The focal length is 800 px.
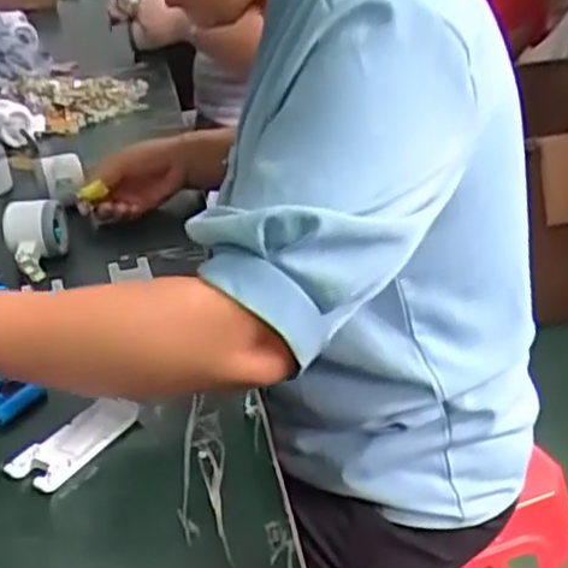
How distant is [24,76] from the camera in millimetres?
1439

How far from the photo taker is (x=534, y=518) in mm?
936

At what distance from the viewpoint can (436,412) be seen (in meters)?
0.708

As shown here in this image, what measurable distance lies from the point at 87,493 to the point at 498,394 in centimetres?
37.6

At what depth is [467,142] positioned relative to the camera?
60.7 centimetres

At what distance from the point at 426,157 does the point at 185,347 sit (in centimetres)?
20.8

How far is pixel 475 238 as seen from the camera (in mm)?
684

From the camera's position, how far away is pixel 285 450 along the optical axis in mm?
771

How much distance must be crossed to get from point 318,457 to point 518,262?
246 mm

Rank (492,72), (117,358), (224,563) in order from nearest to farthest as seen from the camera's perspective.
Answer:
1. (224,563)
2. (117,358)
3. (492,72)

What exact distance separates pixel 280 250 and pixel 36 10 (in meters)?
1.683

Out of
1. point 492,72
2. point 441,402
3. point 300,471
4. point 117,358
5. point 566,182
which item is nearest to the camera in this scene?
point 117,358

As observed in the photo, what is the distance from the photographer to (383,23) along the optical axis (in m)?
0.548

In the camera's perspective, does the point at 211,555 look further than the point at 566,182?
No

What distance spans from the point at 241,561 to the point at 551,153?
1.504 meters

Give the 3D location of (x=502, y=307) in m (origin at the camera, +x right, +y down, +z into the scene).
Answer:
(0.188, 0.023, 0.715)

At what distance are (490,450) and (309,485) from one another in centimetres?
17.0

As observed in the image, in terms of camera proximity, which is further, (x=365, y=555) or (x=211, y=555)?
(x=365, y=555)

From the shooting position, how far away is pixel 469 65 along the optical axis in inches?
22.97

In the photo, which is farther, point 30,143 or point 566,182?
point 566,182

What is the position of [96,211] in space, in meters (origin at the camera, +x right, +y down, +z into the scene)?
(-0.203, -0.076, 0.885)

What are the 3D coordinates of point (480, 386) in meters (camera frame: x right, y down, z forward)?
(0.170, 0.091, 0.701)

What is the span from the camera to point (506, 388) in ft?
2.365
